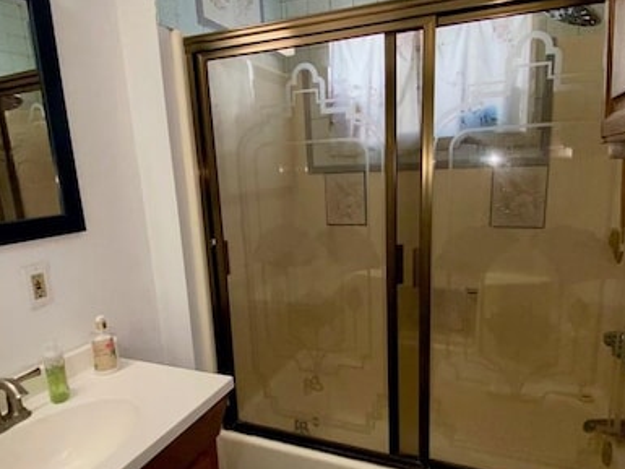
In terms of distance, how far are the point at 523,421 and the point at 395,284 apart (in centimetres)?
85

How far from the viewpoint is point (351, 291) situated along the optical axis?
75.6 inches

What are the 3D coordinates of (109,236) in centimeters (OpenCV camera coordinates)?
(-69, 1, 147)

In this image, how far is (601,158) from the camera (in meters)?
1.54

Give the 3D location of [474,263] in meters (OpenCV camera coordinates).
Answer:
(0.71, 0.13, 1.81)

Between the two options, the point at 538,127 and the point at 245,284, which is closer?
the point at 538,127

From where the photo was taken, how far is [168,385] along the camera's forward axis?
1226mm

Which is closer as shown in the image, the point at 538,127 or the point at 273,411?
the point at 538,127

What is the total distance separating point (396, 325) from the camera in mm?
1603

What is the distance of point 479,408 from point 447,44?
147cm

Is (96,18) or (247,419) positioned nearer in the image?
(96,18)

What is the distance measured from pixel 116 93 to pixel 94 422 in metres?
1.05

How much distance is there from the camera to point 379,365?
1821mm

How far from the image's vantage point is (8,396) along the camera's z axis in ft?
3.51

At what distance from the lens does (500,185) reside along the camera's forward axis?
169cm

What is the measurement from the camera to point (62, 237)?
1.31 meters

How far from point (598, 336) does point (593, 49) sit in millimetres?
1036

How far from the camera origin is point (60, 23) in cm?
132

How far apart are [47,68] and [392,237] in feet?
3.92

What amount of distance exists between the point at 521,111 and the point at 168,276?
1.47m

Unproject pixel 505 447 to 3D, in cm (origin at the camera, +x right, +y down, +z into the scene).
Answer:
(78, 86, 166)
